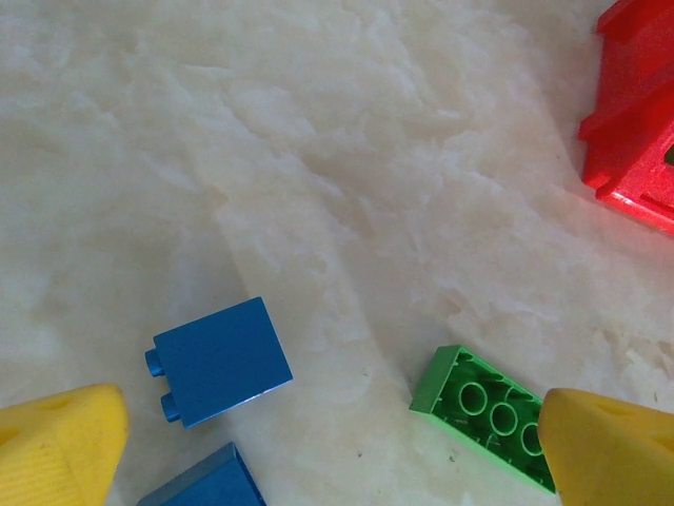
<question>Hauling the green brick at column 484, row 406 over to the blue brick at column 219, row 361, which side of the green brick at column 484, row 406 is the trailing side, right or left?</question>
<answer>right</answer>
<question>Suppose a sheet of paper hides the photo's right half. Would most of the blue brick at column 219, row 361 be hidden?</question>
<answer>no</answer>
